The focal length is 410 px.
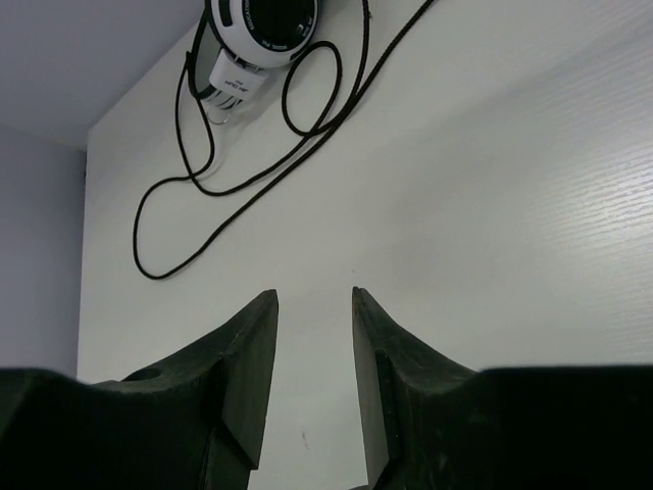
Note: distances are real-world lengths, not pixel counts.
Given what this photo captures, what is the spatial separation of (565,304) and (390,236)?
0.120 metres

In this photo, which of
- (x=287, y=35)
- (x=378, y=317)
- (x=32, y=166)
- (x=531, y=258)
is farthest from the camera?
(x=32, y=166)

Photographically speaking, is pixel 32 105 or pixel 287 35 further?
pixel 32 105

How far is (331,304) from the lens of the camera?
1.040ft

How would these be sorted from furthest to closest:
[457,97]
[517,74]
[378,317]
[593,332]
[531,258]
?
[457,97], [517,74], [531,258], [593,332], [378,317]

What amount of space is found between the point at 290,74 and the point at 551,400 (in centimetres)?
40.3

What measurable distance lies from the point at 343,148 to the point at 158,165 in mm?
301

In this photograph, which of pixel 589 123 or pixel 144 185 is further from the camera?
pixel 144 185

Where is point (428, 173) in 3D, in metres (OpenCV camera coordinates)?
(0.070, -0.053, 0.284)

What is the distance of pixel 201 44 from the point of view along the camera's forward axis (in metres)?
0.446

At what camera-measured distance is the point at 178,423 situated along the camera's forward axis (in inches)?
2.07

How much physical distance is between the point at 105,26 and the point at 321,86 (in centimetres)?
35.0

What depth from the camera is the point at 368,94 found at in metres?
0.328

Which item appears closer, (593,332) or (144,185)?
(593,332)

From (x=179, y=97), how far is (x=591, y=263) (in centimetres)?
49.4

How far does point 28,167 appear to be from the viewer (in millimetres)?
670

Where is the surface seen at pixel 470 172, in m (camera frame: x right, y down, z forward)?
(0.094, -0.050, 0.264)

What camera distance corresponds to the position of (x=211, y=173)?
447mm

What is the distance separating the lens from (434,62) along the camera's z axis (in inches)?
11.62

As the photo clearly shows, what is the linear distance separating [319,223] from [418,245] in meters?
0.094

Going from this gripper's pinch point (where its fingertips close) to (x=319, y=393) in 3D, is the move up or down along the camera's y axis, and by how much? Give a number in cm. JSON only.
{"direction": "down", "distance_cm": 9.3}

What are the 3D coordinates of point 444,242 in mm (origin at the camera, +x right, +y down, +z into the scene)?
(77, -4, 268)

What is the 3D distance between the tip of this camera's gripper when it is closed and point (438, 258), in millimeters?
143

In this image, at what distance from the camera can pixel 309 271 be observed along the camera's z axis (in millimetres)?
336

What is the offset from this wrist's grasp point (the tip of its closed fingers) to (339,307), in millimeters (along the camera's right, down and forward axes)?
(13, 27, 162)

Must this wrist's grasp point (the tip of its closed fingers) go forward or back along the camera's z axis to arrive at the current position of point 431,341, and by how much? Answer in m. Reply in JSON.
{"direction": "forward", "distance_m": 0.113}

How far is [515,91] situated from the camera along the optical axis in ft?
0.834
